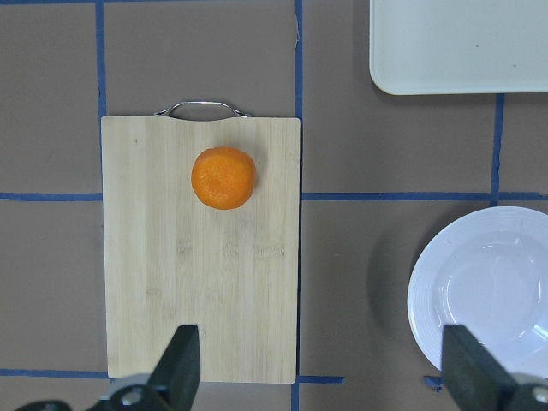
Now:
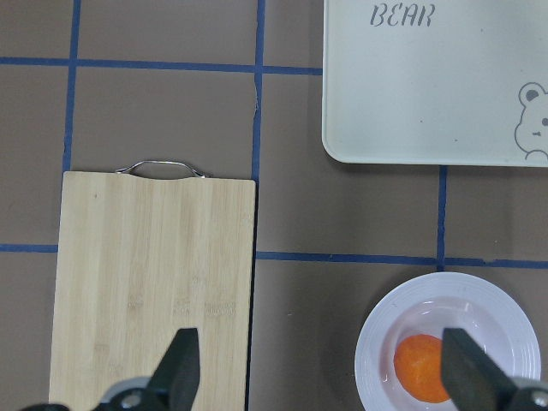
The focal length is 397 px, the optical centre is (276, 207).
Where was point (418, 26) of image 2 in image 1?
out of view
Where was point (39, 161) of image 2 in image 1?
[75, 107]
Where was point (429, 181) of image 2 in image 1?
[484, 112]
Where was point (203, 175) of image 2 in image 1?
[245, 115]
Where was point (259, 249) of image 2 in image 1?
[305, 190]
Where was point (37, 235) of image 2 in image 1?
[80, 184]
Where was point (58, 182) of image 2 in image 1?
[96, 128]
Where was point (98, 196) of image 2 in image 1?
[139, 141]
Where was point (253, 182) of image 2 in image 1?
[297, 120]
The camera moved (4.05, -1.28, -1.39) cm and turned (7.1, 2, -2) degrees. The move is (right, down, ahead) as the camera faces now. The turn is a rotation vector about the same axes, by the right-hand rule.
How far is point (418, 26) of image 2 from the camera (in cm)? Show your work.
Same point in image 1: out of view, so can't triangulate
Depth ≈ 51.3 cm
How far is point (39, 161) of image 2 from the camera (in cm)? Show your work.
Same point in image 1: (75, 107)
Lens distortion: small
Without the rotation = (75, 107) rotated by (-7.1, -2, 2) degrees = (65, 150)
Disparity in x = 65 - 39 = 26 px
Pixels from centre = 65 - 276 = -211 px
Depth = (focal length * move right - pixels from centre * move ahead) / disparity = (397 * 4.05 - (-211) * (-1.39)) / 26 = (1607.85 - 293.29) / 26 = 1314.56 / 26 = 50.6 cm
